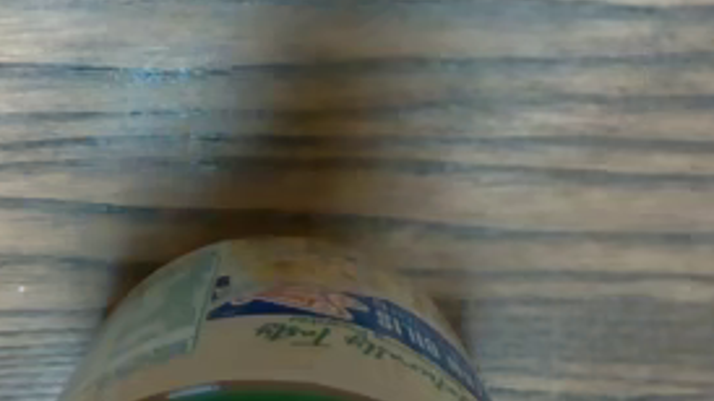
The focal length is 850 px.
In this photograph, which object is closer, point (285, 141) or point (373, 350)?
point (373, 350)

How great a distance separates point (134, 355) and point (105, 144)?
0.047 metres

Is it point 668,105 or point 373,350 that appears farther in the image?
point 668,105

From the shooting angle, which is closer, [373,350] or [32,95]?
[373,350]

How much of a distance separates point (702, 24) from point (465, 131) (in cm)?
3.9

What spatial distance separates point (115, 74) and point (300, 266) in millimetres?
43

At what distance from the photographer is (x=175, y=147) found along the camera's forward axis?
0.135 meters

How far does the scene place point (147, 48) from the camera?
131 mm

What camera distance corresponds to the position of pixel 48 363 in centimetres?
14.2

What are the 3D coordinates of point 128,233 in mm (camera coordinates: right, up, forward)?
(-38, -5, 138)

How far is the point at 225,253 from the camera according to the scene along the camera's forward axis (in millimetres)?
130

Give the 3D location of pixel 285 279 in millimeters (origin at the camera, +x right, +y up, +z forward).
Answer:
(-10, -11, 117)

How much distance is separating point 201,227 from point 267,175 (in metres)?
0.014

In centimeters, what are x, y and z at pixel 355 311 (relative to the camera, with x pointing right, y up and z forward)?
(0.0, -1.5, 11.2)

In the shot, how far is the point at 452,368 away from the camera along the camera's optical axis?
0.115 m

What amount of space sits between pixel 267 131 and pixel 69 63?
3.3cm

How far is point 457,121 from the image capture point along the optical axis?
13.7cm

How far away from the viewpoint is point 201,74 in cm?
13.3

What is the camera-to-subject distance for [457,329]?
146mm

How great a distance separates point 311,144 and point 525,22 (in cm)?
3.8

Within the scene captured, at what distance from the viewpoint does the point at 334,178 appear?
0.453 ft
